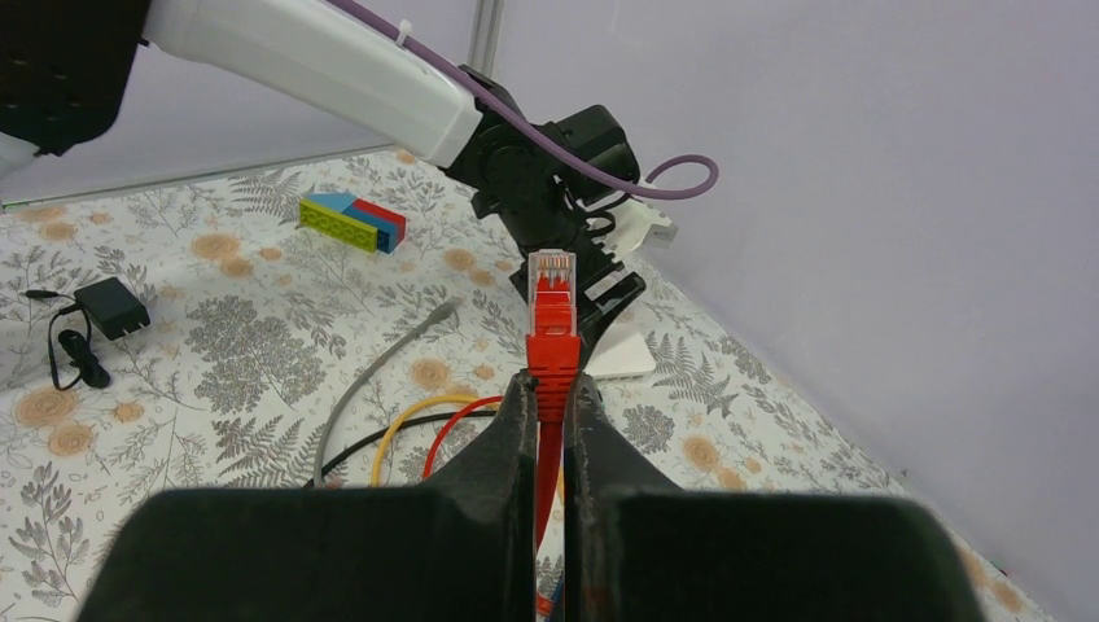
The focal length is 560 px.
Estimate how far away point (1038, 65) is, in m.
0.437
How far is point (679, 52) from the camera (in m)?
0.659
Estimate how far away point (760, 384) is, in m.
0.676
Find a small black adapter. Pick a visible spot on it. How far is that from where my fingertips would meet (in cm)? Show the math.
Where the fingertips would meet: at (551, 386), depth ~ 14.9 cm
Small black adapter: at (115, 311), depth ~ 48.7 cm
Ahead = object depth - fingertip depth = 48.7 - 14.9 = 33.8 cm
Right of the fingertips ~ -38.5 cm
Down from the fingertips ~ -2.3 cm
Straight-line distance = sqrt(ahead**2 + right**2 + down**2) = sqrt(33.8**2 + (-38.5)**2 + (-2.3)**2) = 51.3 cm
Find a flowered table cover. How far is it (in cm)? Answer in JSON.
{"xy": [280, 307], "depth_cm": 56.9}
